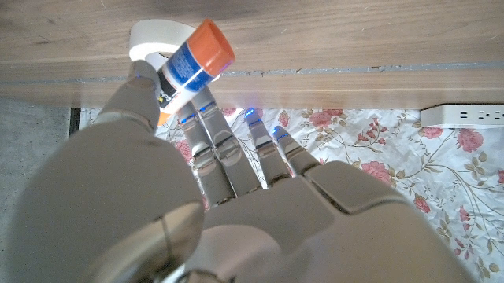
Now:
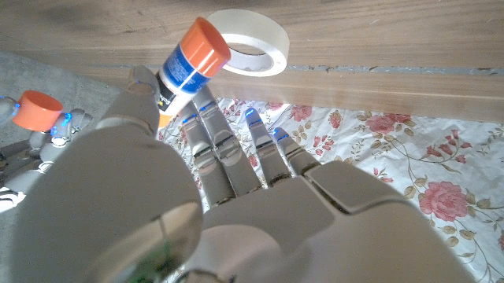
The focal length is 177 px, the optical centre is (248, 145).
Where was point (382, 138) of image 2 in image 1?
[323, 131]
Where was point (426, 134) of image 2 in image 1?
[356, 124]
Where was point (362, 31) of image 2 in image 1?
[278, 38]
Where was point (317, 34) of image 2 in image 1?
[242, 42]
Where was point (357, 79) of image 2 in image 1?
[290, 80]
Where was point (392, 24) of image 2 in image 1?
[298, 33]
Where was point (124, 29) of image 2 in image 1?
[37, 40]
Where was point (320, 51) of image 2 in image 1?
[250, 57]
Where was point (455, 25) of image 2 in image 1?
[342, 33]
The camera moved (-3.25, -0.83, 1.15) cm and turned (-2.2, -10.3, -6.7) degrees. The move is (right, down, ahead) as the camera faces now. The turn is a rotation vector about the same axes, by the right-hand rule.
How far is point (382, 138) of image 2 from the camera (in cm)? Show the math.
Match in image 1: (323, 131)
Lens distortion: small
With the camera's turn undone = (323, 131) rotated by (2.2, 10.3, 6.7) degrees = (366, 134)
Shift in x = 366 - 382 = -16 px
Pixels from centre = 366 - 248 = 118 px
Depth = (focal length × move right - pixels from centre × move ahead) / shift = (177 × (-3.25) - 118 × 1.15) / (-16) = (-575.25 - 135.7) / (-16) = -710.95 / (-16) = 44.4 cm
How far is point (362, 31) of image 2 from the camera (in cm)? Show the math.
Match in image 1: (278, 38)
Lens distortion: small, but non-square pixels can throw off triangulation
Estimated depth ≈ 18.2 cm
